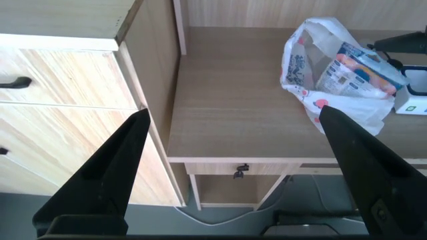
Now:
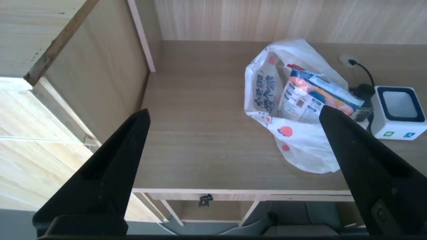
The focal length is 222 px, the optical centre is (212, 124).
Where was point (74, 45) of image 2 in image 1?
[139, 17]
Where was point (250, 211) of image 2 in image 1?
[272, 189]
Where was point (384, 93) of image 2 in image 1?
[406, 71]
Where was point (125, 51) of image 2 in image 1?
[166, 31]
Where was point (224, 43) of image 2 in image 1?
[248, 29]
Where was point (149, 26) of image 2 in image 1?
[183, 10]
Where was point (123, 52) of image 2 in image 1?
[165, 31]
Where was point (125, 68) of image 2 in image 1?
[166, 47]
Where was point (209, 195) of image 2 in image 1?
[246, 165]
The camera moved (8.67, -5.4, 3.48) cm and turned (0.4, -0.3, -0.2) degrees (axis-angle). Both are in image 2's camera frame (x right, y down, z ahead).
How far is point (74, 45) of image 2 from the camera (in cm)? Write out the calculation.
Match in image 1: (139, 17)
Lens distortion: small
Corrected for the turn = (139, 17) rotated by (-0.4, 0.3, 0.2) degrees = (141, 19)
Shift in x = 141 − 74 = 67 px
Pixels from centre = 141 − 212 = -71 px
Depth = (focal length × move right − pixels from centre × move ahead) / shift = (222 × 8.67 − (-71) × 3.48) / 67 = (1924.74 − (-247.08)) / 67 = 2171.82 / 67 = 32.4 cm
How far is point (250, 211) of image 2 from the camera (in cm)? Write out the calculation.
Match in image 1: (272, 189)
Lens distortion: small
Corrected for the turn = (272, 189) rotated by (-0.4, 0.3, 0.2) degrees = (273, 191)
Shift in x = 273 − 250 = 23 px
Pixels from centre = 273 − 212 = 61 px
Depth = (focal length × move right − pixels from centre × move ahead) / shift = (222 × 8.67 − 61 × 3.48) / 23 = (1924.74 − 212.28) / 23 = 1712.46 / 23 = 74.5 cm
